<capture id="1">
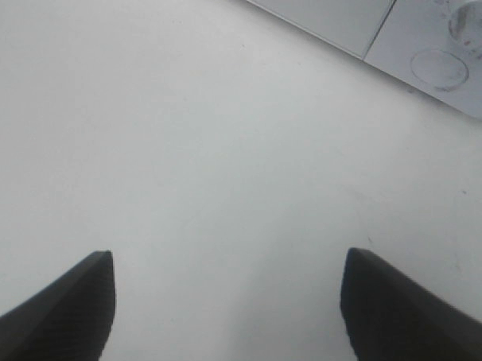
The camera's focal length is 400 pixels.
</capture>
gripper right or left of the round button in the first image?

left

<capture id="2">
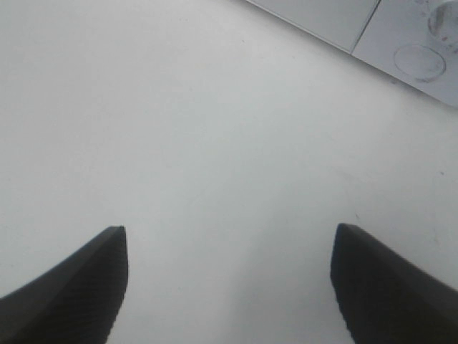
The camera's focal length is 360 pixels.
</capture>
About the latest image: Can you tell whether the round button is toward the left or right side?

right

